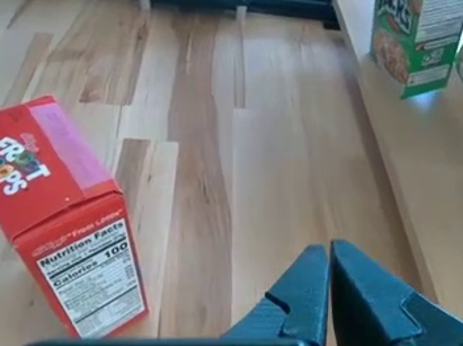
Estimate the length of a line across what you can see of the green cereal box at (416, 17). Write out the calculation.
Actual size ≈ 7.2 cm
Edge pixels: (375, 6), (461, 29)
Size in the image = √((461 − 375)² + (29 − 6)²) = 89 px
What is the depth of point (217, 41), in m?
0.453
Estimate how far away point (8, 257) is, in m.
0.265
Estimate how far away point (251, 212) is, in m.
0.319
